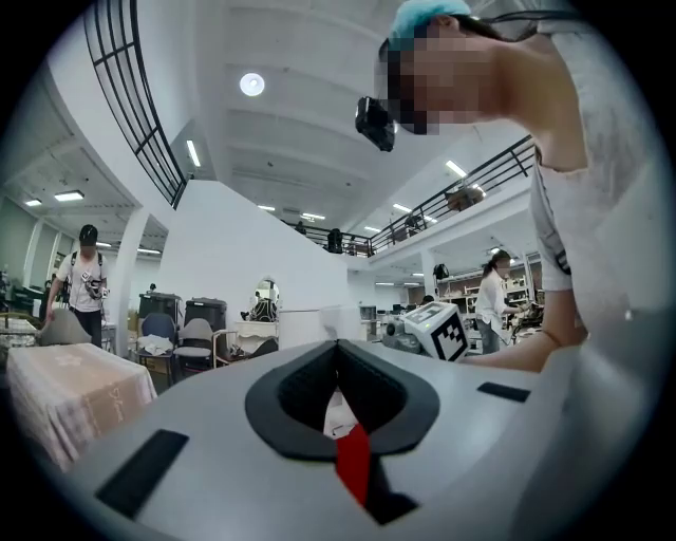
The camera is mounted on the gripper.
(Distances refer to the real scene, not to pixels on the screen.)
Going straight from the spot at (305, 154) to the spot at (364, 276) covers 4.69 meters.
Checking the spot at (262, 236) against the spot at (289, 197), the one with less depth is the spot at (262, 236).
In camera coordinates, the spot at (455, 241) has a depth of 3.03 meters.
